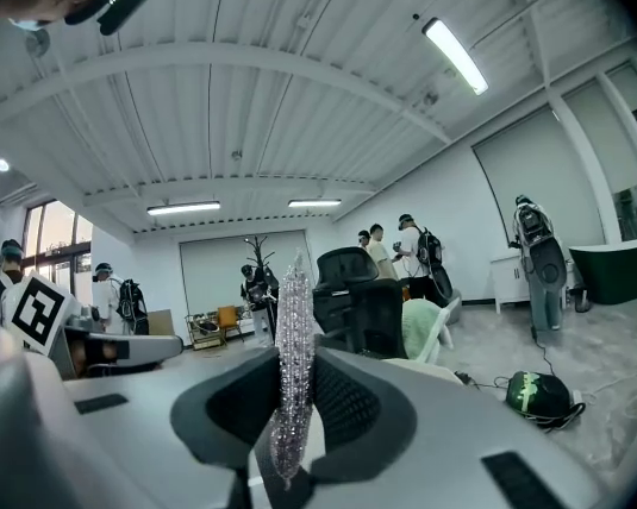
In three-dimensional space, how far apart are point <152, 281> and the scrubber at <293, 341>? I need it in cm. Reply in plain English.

The straight-line distance between point <152, 281> and the scrubber at <293, 341> is 474.3 centimetres.

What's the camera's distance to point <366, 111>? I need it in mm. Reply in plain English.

The camera is separated from point <366, 111> by 1867 millimetres.

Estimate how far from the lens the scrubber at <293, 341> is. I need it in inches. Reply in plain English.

The distance from the camera to the scrubber at <293, 341> is 3.5 inches.

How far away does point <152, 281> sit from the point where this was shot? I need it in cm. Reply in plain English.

Along the camera's viewing axis, point <152, 281> is 304.6 centimetres out.

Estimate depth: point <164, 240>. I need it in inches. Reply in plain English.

Along the camera's viewing axis, point <164, 240> is 131.2 inches out.

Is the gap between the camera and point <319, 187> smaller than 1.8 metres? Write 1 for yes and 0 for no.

0

